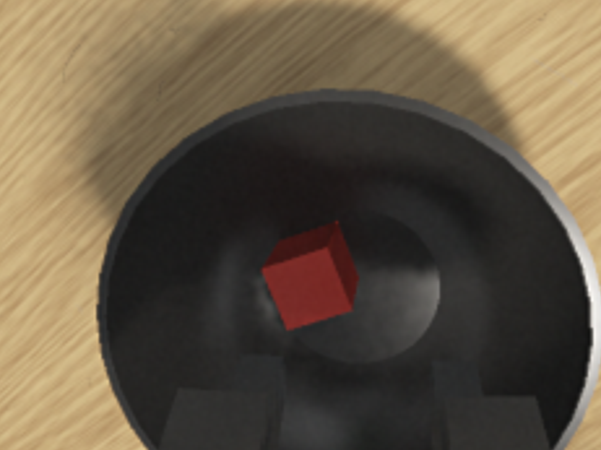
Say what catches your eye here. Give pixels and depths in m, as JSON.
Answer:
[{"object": "bowl", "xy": [409, 251], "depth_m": 0.217}, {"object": "block", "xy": [310, 277], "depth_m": 0.194}]

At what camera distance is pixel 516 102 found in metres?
0.202

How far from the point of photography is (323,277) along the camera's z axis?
0.194 m

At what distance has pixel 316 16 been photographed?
205 mm

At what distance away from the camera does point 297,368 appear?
23.3 cm

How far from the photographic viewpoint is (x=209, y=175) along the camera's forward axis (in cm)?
19.3

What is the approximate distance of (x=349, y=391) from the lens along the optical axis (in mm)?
231
